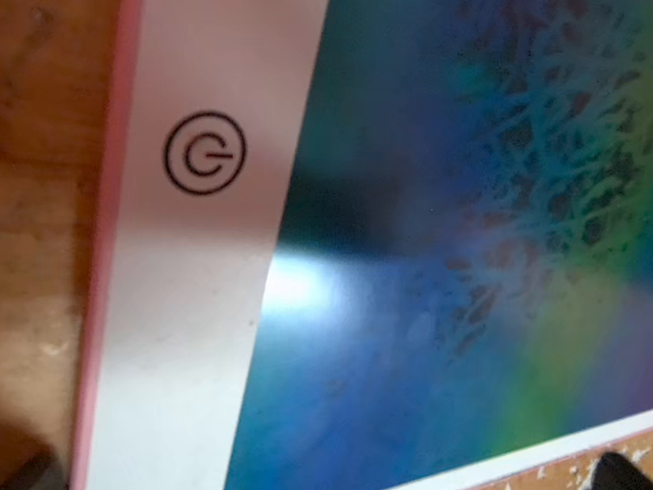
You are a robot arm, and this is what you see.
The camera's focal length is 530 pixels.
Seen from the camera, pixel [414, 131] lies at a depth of 10cm.
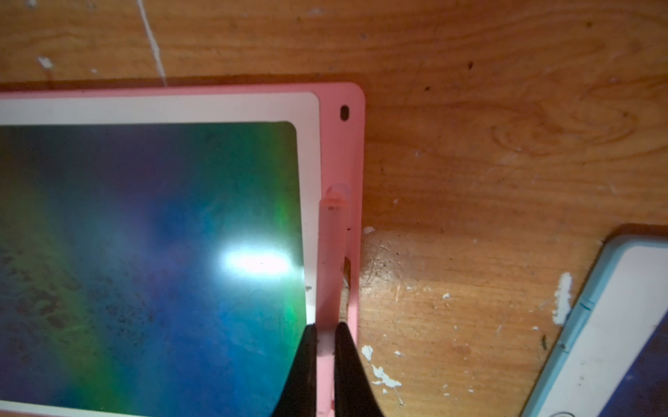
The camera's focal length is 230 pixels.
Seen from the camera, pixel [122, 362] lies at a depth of 14cm.
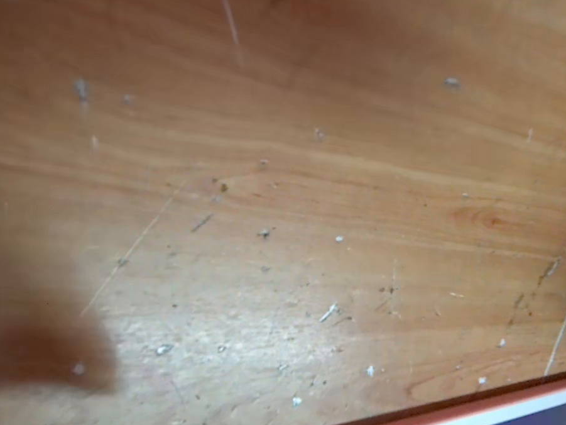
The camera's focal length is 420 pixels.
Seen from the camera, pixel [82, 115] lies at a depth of 9cm.
